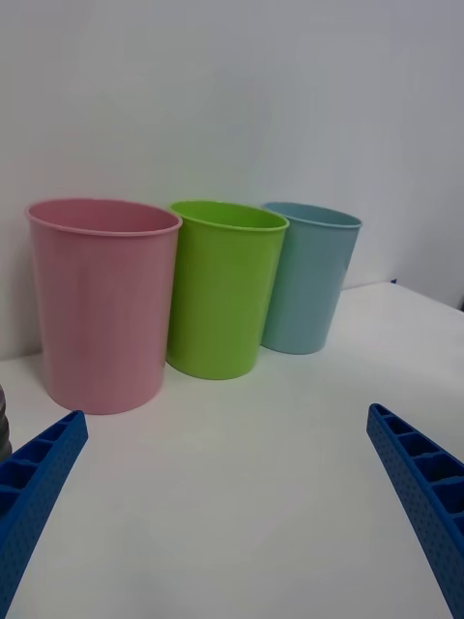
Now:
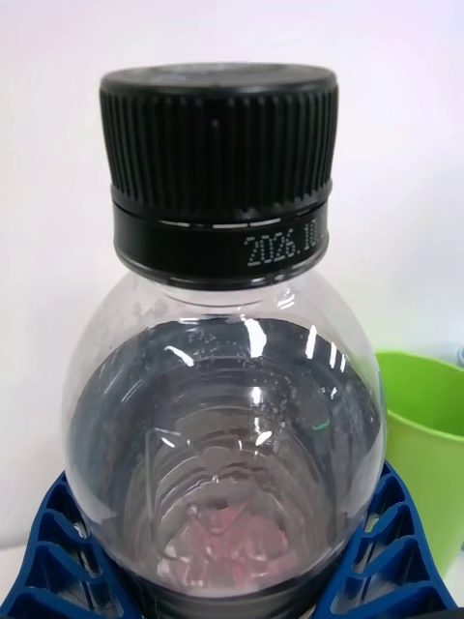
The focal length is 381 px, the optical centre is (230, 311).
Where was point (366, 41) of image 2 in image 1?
out of view
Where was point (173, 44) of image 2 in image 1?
out of view
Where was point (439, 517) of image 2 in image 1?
[236, 297]
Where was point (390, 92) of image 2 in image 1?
out of view
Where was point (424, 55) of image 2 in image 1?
out of view
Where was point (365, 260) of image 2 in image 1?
[177, 117]
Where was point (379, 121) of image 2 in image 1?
out of view
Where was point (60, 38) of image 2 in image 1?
out of view
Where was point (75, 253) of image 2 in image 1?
out of view
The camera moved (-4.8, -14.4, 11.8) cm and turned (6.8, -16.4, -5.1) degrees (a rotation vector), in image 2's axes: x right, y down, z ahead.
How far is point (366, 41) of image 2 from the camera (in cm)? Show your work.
Match in image 1: out of view, so can't triangulate
Estimated depth ≈ 33.5 cm
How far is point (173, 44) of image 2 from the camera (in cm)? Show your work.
Match in image 1: out of view, so can't triangulate
Estimated depth ≈ 29.7 cm
